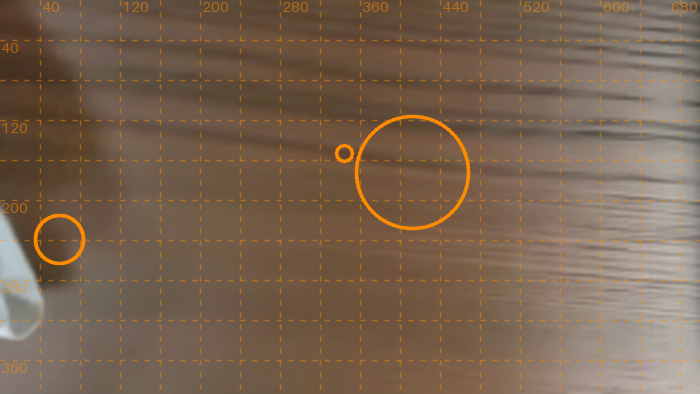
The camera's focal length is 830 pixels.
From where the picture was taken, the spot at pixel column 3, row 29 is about 0.161 metres away.
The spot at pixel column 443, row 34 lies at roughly 0.142 metres from the camera.
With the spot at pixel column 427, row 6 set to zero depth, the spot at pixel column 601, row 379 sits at 0.065 metres.
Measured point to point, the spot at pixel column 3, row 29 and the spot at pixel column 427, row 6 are 0.080 metres apart.
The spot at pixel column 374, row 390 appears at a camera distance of 0.225 metres.
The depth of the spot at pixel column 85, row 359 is 0.239 metres.
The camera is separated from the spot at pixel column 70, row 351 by 0.237 metres.
